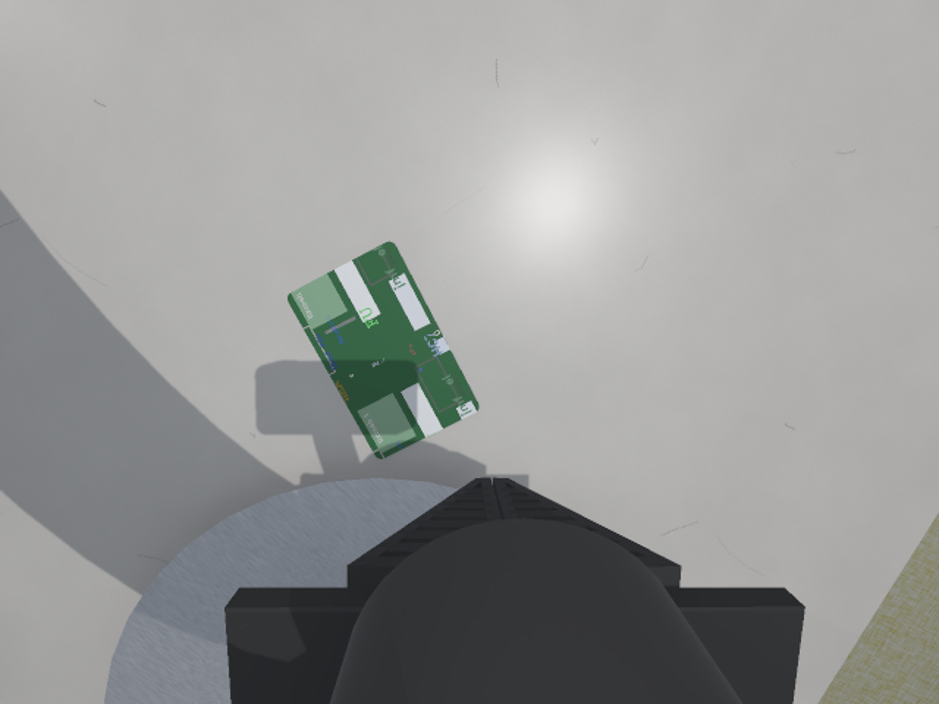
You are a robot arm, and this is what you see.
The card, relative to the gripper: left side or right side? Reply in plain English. Left, I think.
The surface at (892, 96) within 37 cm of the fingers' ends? yep
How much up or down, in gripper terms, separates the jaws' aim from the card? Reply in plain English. A correction of 3.4 cm up.
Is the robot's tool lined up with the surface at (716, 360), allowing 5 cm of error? nope
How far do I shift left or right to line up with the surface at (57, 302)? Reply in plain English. I'd say 18.7 cm to the left.
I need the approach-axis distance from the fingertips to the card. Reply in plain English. Around 7.5 cm to go.
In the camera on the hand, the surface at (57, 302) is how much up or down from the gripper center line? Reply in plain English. Around 5.6 cm up, I think.
